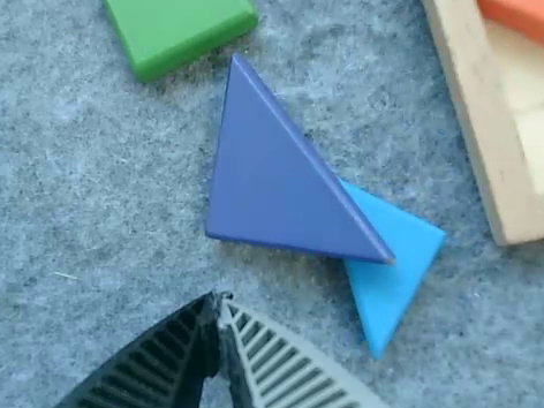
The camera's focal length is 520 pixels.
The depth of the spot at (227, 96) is 13.0 cm.
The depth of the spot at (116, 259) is 14.0 cm.
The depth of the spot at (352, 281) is 12.3 cm.
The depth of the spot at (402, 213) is 12.4 cm.
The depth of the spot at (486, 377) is 12.5 cm.
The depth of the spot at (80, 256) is 14.1 cm.
